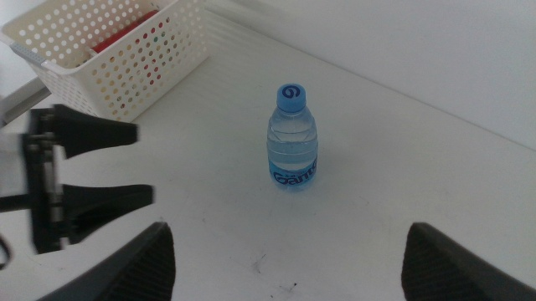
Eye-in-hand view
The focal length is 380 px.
Quick check: fingertips to the bottle at (x=292, y=149), along the approach axis, how far? Use mm. Answer: 323 mm
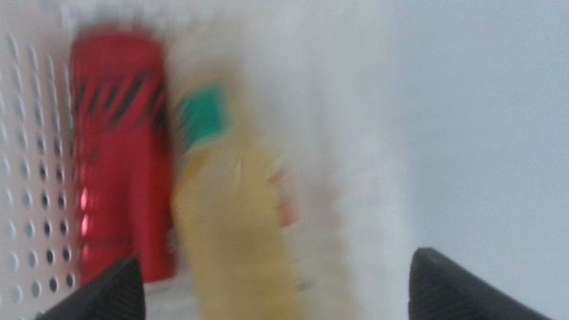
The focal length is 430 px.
Quick check: fingertips to the red can at (x=121, y=164), along the approach axis, how far? Use mm. Answer: 138 mm
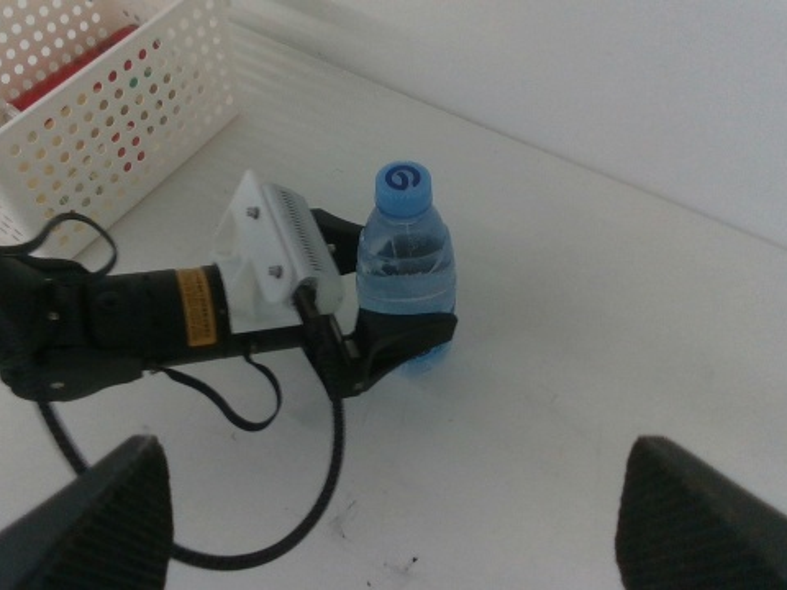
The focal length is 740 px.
Quick check: fingertips to the bottle at (x=405, y=261), along the approach axis, how far? Use mm. Answer: 314 mm
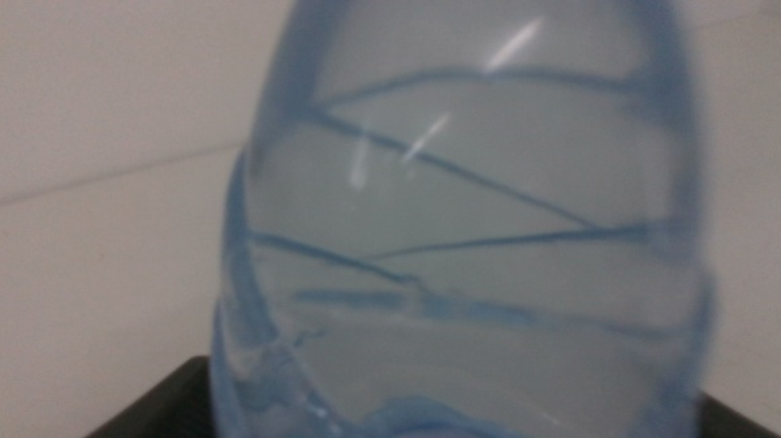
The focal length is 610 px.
Quick check: fingertips to the bottle at (x=468, y=242), along the approach axis, how far? Use mm. Answer: 157 mm
